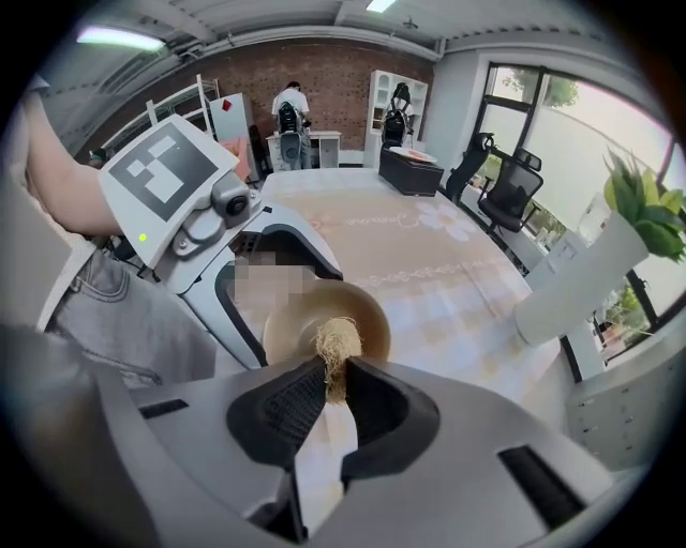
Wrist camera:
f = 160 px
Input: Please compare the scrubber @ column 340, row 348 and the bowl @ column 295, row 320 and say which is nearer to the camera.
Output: the scrubber
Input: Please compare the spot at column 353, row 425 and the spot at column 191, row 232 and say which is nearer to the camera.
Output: the spot at column 191, row 232
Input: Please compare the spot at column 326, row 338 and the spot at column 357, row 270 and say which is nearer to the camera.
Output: the spot at column 326, row 338
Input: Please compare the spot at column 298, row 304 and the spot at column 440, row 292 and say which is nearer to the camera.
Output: the spot at column 298, row 304
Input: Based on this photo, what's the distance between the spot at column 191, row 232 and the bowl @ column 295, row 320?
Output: approx. 12.7 cm
